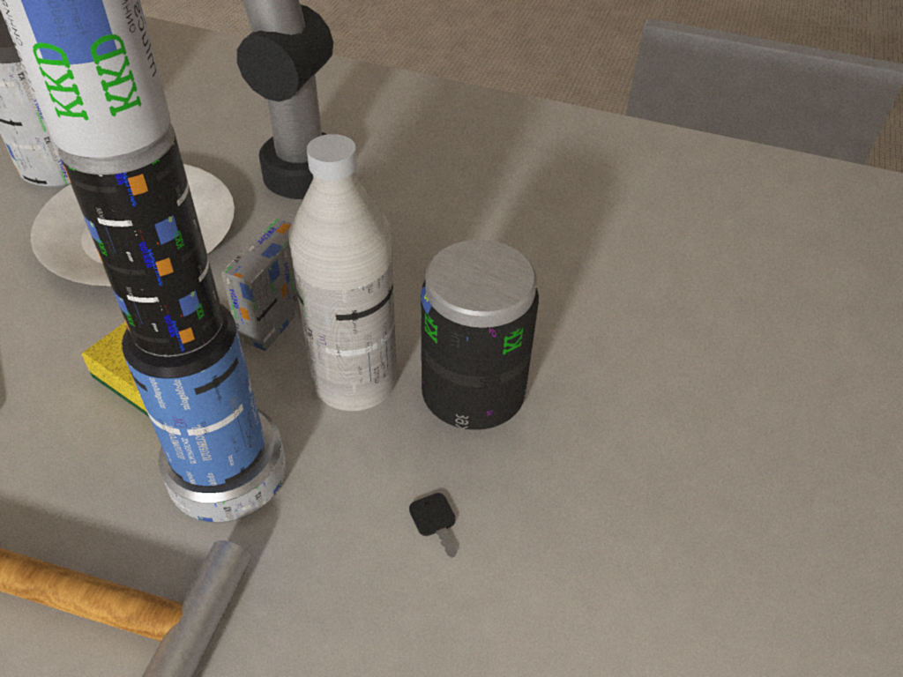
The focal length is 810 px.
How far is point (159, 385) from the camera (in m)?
0.464
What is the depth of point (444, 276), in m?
0.554
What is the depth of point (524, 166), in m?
0.864
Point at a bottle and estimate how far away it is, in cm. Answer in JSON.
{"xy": [344, 281], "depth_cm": 53.4}
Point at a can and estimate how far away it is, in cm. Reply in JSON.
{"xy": [201, 406], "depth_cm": 48.2}
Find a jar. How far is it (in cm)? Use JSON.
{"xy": [477, 332], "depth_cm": 54.3}
